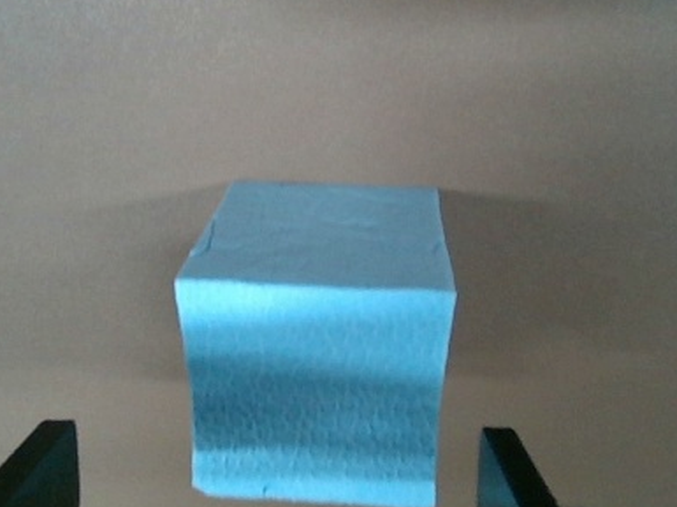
how should u move the fingers to reach the block (side, height, depth)
In metres, please. Just the number. Count right and down and forward as positive. 0.009, -0.031, -0.021
